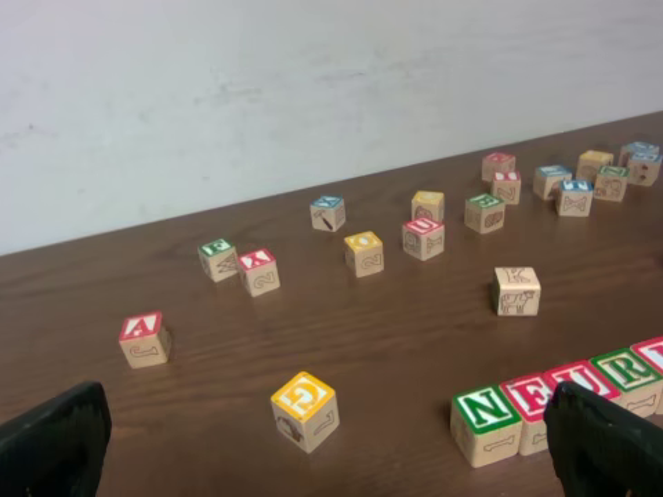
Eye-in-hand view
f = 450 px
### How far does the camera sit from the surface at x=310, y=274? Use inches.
17.6

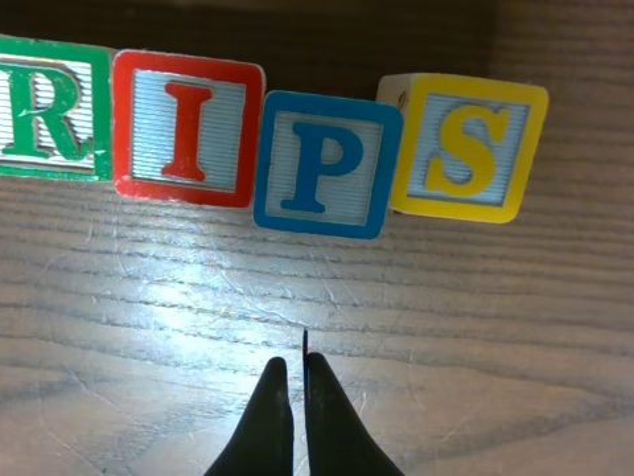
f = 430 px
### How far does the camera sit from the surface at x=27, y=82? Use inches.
3.2

